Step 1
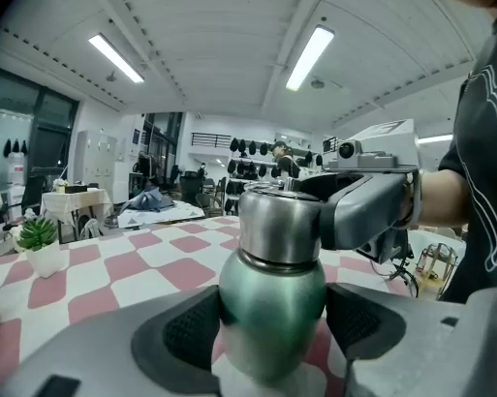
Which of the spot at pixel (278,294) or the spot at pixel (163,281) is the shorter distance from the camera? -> The spot at pixel (278,294) is in front.
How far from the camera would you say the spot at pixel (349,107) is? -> Close to 2.41m.
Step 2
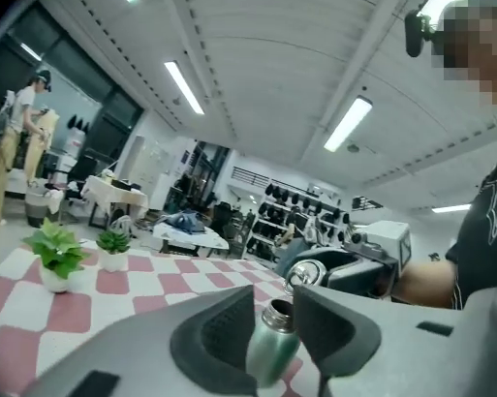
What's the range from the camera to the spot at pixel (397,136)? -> 1.47m or so.
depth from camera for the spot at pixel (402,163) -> I'd say 1.83m.
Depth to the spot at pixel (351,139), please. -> That's 2.13m.
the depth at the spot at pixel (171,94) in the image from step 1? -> It's roughly 2.64m from the lens.
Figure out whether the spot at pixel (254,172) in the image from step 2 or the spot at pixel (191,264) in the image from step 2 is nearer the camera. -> It looks like the spot at pixel (191,264) in the image from step 2 is nearer.
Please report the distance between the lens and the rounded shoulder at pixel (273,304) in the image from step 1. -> Somewhere near 0.07m.
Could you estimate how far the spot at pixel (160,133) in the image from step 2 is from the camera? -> Approximately 3.68m.
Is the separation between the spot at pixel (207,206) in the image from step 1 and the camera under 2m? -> No.
